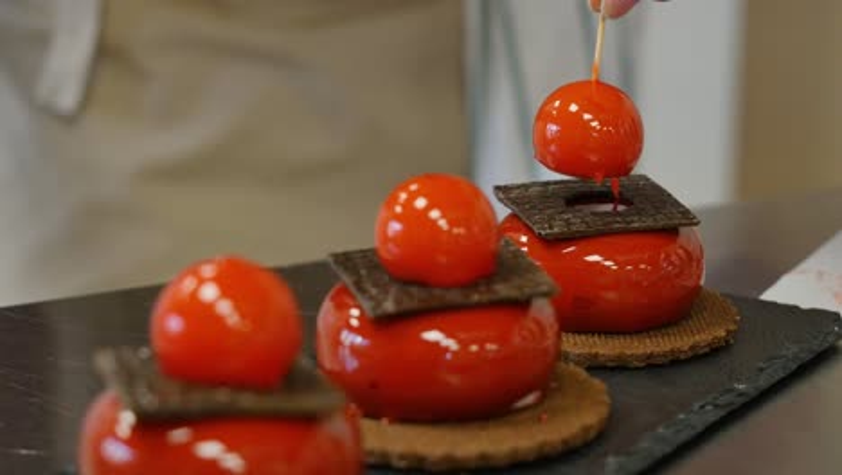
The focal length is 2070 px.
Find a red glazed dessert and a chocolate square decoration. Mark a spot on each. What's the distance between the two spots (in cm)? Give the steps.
Red glazed dessert: at (443, 337), depth ≈ 58.9 cm
Chocolate square decoration: at (209, 398), depth ≈ 50.7 cm
Offset in the image plane ≈ 5.9 cm
Depth offset = 58.9 - 50.7 = 8.2 cm
Total distance = √(offset in the image plane² + depth offset²) = √(5.9² + 8.2²) = 10.1 cm
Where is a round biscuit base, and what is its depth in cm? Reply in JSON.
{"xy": [659, 340], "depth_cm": 68.3}
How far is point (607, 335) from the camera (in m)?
0.69
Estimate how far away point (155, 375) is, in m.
0.52
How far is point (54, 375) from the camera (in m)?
0.67
